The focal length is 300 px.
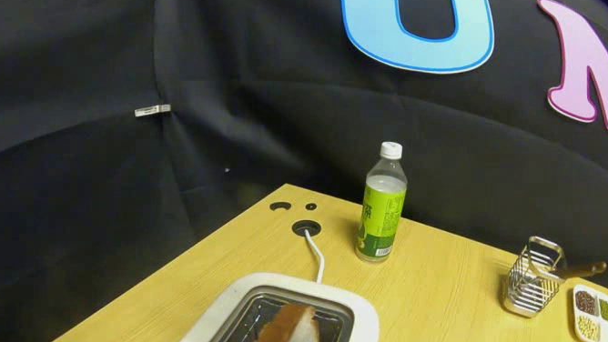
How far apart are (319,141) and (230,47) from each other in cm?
35.5

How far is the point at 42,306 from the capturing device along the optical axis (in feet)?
1.491

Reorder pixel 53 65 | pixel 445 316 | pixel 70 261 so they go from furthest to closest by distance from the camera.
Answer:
1. pixel 70 261
2. pixel 53 65
3. pixel 445 316

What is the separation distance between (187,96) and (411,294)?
2.396ft

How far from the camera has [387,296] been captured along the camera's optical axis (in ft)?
1.257

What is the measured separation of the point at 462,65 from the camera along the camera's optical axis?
0.473m

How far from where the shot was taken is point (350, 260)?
467mm

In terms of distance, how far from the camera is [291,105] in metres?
0.679

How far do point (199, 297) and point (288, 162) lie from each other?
44.8cm

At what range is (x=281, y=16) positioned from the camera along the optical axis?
0.597m

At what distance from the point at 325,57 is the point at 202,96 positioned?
342mm

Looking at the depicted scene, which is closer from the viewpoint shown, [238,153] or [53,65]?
[53,65]

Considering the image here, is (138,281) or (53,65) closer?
(53,65)

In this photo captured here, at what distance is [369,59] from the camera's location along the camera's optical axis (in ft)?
1.830

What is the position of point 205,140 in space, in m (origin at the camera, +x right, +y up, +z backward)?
(-0.263, 0.103, -0.781)

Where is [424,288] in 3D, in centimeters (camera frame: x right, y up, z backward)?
(19.0, -19.4, -39.5)

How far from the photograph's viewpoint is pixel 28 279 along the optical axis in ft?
1.428
